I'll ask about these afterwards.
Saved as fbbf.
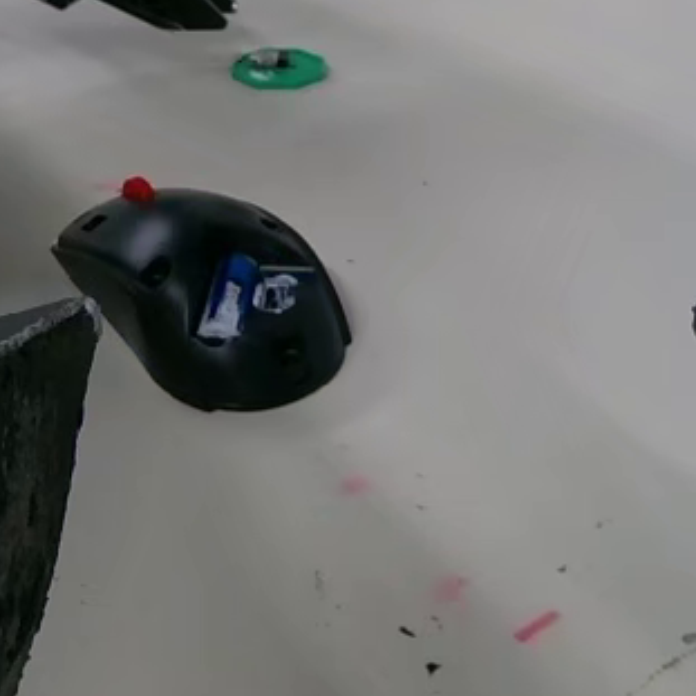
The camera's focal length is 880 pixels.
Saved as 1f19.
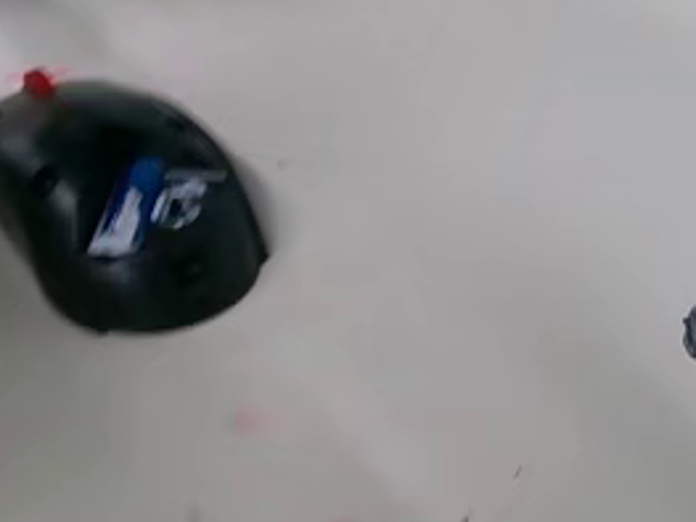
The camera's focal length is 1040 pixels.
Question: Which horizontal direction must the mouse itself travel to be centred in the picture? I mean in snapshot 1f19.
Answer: right

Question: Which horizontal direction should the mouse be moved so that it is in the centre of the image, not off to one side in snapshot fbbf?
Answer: right

